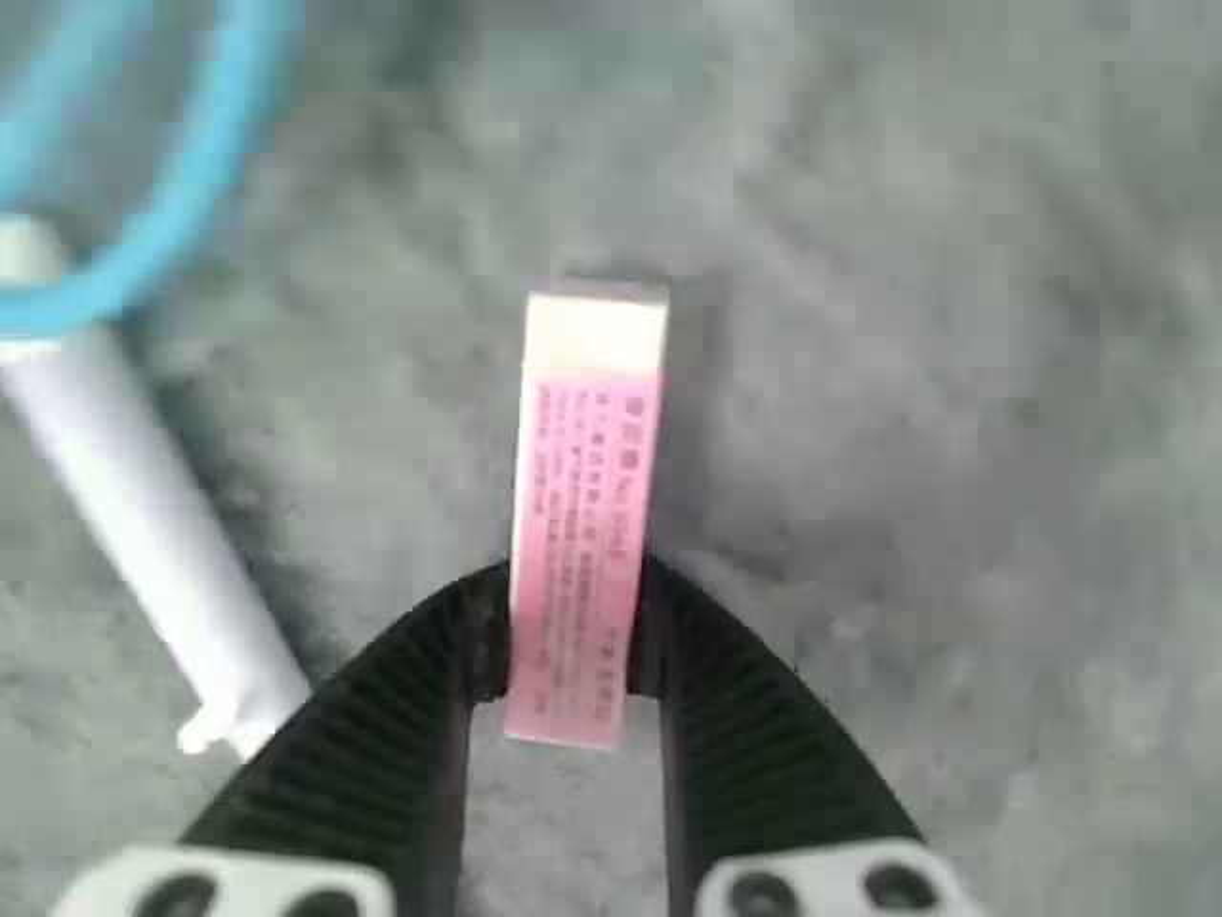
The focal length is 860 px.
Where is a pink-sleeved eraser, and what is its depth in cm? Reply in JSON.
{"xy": [587, 432], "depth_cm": 10.2}
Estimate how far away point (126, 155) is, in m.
0.101
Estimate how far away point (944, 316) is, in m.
0.108
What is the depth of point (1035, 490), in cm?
11.7
